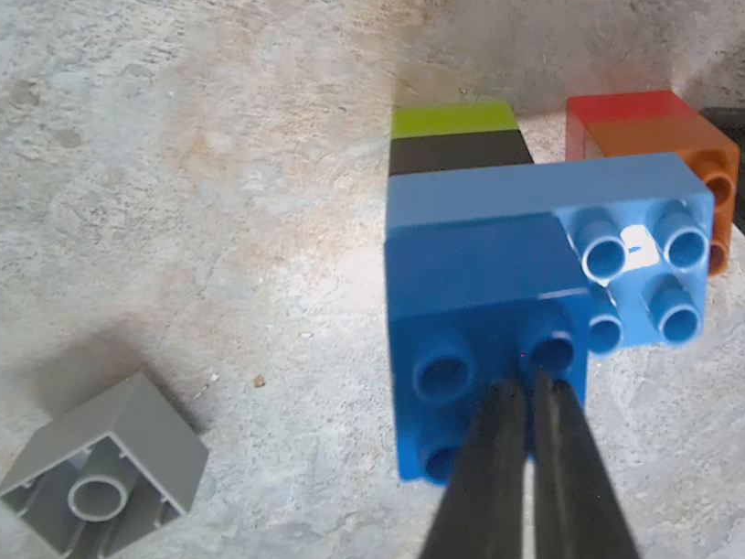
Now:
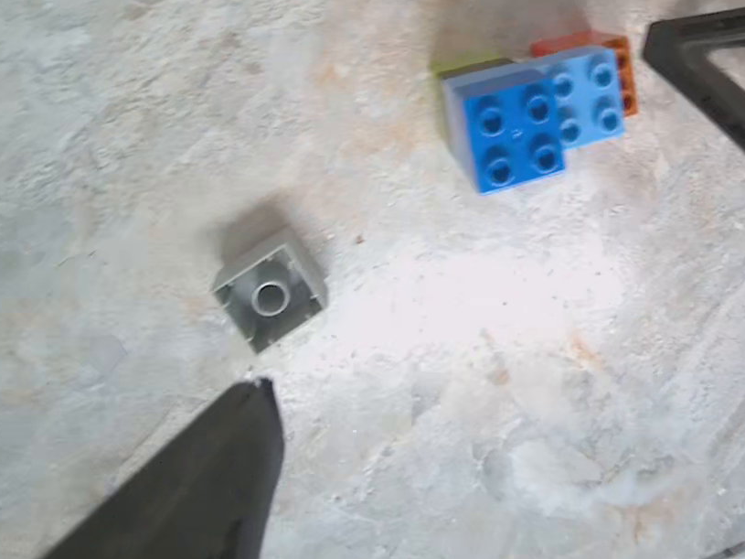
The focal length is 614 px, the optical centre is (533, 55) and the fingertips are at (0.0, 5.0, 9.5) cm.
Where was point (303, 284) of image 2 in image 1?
[147, 483]
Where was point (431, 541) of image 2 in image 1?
out of view
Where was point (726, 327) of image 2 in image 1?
out of view
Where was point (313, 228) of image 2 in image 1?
[186, 367]
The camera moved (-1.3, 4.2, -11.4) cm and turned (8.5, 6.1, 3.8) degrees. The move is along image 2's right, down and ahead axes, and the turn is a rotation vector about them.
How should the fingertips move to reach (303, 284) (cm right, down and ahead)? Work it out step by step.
Match in image 1: (147, 483)
Lens distortion: small
Without the rotation = (147, 483) rotated by (-8.5, -6.1, -3.8) degrees = (25, 716)
Parallax in y = 716 − 284 = 432 px
Pixels from centre = 716 − 55 = 661 px
Depth = (focal length × move down − pixels from centre × move ahead) / parallax = (614 × 4.2 − 661 × (-11.4)) / 432 = (2578.8 − (-7535.4)) / 432 = 10114.2 / 432 = 23.4 cm
Right of the camera ≈ -8.7 cm
Down from the camera ≈ 8.1 cm
From the fingertips = (right, down, depth) − fingertips = (-8.7, 8.1, 23.4) − (0.0, 5.0, 9.5) = (-8.7, 3.1, 13.9) cm
Between the fingers? no
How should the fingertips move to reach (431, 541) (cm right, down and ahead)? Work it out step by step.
Match in image 1: out of view, so can't triangulate
Depth ≈ 28.8 cm
Right of the camera ≈ -4.7 cm
Down from the camera ≈ 21.3 cm
From the fingertips = (right, down, depth) − fingertips = (-4.7, 21.3, 28.8) − (0.0, 5.0, 9.5) = (-4.7, 16.3, 19.3) cm
Between the fingers? no
